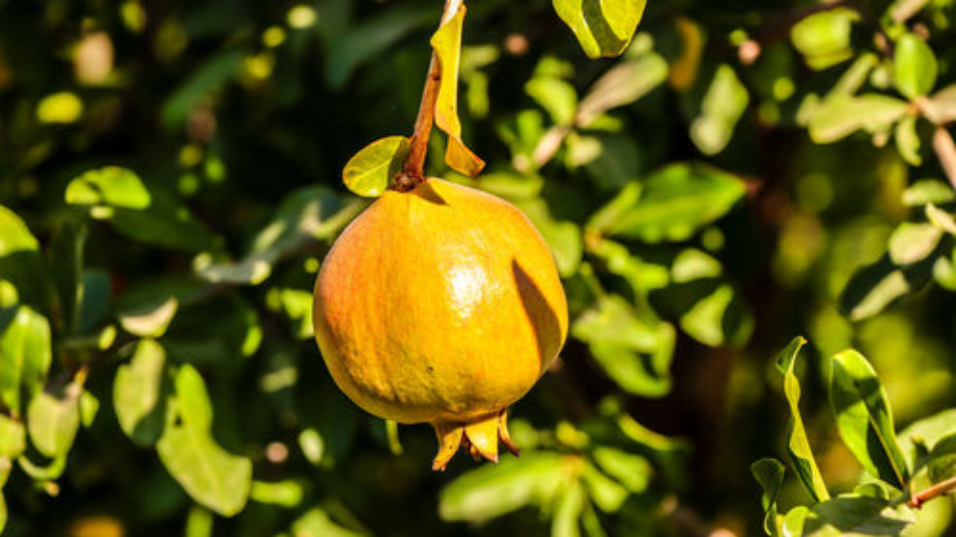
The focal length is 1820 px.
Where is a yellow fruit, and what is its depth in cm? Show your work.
Position in the image: (440, 314)
Opposite edges: (410, 192), (482, 455)
Span in the image = √((482 - 410)² + (455 - 192)²) = 273 px
True span ≈ 8.5 cm
Depth = focal length · true span / span in the image = 1820 · 8.5 / 273 = 56.7 cm
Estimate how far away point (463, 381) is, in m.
0.562
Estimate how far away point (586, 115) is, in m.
0.770
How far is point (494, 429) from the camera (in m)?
0.601
